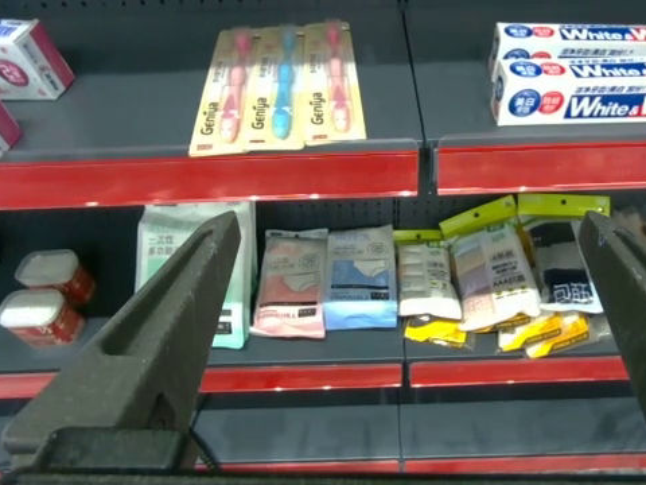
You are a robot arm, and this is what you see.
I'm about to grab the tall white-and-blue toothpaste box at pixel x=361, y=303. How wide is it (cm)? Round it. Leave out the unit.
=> 11
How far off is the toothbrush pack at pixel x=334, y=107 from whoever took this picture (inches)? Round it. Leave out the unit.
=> 16
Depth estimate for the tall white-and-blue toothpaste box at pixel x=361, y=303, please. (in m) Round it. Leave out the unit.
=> 0.69
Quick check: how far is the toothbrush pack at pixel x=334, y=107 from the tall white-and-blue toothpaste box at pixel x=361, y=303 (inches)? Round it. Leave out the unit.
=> 14
